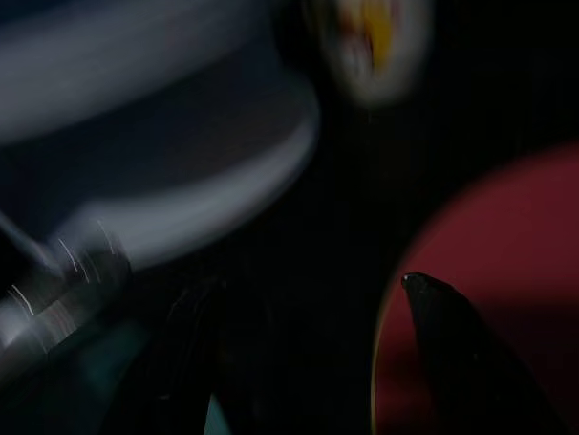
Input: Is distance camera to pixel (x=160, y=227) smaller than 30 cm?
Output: yes
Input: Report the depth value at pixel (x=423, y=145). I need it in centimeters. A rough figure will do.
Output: ~24 cm
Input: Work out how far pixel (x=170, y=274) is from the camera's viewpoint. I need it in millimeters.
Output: ~204 mm
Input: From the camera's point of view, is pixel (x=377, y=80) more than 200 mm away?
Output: yes
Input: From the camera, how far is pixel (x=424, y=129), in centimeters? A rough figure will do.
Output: ~25 cm
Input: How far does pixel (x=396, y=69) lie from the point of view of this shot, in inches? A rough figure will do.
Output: ~10 in
